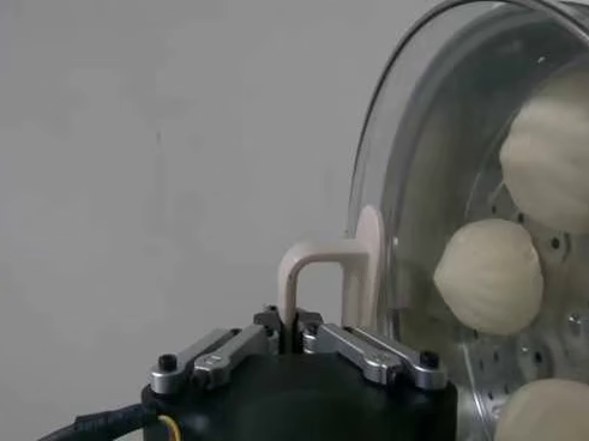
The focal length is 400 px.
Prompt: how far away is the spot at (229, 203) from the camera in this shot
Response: Estimated at 52.5 cm.

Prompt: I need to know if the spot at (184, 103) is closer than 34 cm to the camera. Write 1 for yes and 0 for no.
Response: 0

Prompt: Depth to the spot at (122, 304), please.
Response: The camera is 53.1 cm from the spot at (122, 304).

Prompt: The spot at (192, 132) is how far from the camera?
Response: About 51.2 cm.

